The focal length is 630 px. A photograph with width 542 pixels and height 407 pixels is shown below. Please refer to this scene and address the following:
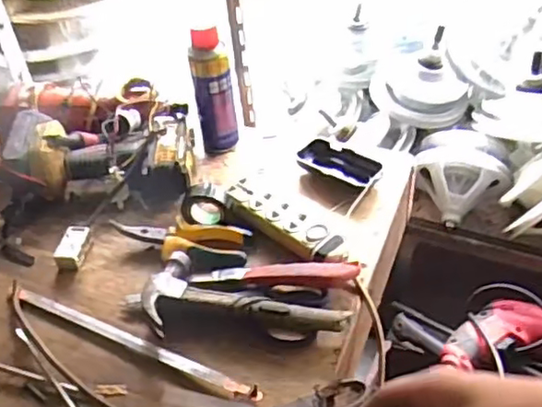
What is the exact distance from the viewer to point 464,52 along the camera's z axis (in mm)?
919

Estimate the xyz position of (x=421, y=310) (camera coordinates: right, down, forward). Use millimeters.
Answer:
(213, 152, 878)

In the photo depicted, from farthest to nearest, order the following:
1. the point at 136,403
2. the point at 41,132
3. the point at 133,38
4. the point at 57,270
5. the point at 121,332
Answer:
the point at 133,38, the point at 41,132, the point at 57,270, the point at 121,332, the point at 136,403

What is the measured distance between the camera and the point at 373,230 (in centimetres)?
70.4

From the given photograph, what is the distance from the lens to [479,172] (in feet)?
2.815

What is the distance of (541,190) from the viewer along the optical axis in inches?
31.42

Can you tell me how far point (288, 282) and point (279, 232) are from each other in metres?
0.061

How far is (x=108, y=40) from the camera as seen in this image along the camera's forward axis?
3.502 ft

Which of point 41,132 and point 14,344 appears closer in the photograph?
point 14,344

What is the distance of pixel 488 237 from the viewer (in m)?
0.901

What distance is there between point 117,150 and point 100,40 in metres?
0.359

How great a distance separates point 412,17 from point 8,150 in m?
0.595

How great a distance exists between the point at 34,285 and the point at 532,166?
24.59 inches

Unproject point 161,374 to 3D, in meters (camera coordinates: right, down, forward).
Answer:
(-0.102, 0.160, 0.588)

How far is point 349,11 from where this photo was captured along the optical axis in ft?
3.240

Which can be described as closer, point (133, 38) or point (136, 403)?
point (136, 403)

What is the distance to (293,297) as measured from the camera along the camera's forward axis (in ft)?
2.139

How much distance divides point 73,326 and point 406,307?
462mm

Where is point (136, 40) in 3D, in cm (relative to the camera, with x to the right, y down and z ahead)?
(-22.5, -27.3, 107.3)

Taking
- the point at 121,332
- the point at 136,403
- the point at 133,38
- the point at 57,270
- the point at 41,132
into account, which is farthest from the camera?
the point at 133,38

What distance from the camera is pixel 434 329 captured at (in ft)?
2.702

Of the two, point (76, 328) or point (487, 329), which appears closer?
point (76, 328)

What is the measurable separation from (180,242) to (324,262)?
0.160 m
